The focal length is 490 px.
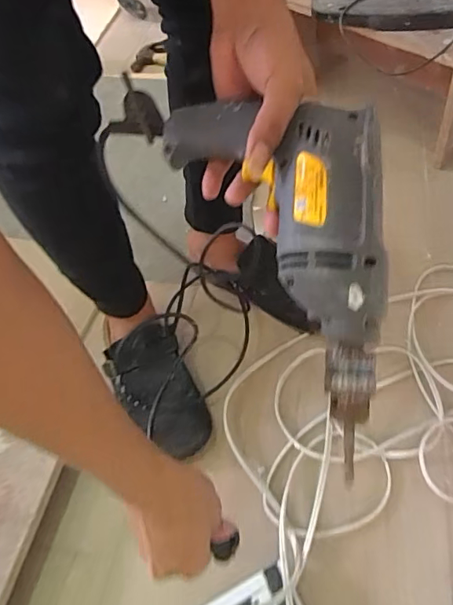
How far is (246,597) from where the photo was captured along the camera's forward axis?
0.59 m

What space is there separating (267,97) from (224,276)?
478 mm

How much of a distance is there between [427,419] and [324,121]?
19.29 inches

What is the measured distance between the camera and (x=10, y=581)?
2.089 feet

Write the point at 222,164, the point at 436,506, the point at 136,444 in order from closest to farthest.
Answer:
1. the point at 222,164
2. the point at 136,444
3. the point at 436,506

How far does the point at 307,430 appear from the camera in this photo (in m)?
0.69

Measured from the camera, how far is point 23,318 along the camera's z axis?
0.30 m

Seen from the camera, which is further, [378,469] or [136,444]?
[378,469]

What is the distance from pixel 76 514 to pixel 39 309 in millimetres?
479

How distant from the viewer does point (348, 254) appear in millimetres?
295

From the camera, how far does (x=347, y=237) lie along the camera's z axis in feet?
0.97

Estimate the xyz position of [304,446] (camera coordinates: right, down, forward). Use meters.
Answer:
(0.108, 0.188, 0.677)

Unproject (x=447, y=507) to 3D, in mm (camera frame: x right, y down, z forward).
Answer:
(278, 251, 619)

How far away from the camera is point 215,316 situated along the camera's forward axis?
80.8cm

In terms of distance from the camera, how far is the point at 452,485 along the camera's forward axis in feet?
2.06

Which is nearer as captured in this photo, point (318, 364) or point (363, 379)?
point (363, 379)

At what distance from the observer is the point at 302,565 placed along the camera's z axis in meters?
0.61

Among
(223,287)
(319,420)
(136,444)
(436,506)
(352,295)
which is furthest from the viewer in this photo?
(223,287)

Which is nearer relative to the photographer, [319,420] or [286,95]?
[286,95]

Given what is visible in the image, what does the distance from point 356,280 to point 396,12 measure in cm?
77.2

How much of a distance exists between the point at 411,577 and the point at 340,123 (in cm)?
54.2

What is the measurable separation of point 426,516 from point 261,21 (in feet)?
1.96

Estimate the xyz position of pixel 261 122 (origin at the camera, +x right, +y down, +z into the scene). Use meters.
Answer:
(0.024, -0.124, 0.318)
